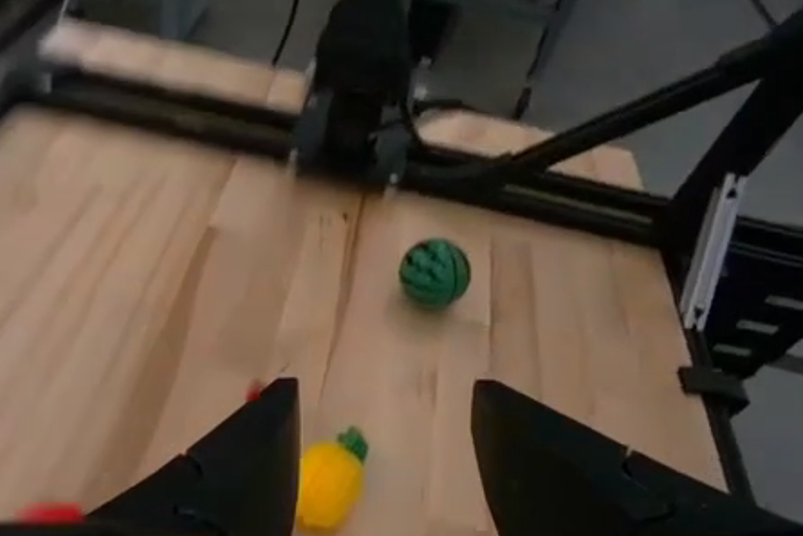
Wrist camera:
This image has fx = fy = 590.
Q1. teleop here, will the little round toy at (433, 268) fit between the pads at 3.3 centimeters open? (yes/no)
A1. no

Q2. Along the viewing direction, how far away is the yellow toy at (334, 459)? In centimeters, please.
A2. Estimated at 38.3 centimeters.

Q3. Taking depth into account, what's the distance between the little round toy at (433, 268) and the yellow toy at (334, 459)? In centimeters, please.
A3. That's roughly 19.4 centimeters.

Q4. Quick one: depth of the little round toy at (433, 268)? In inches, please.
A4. 19.5 inches or so.

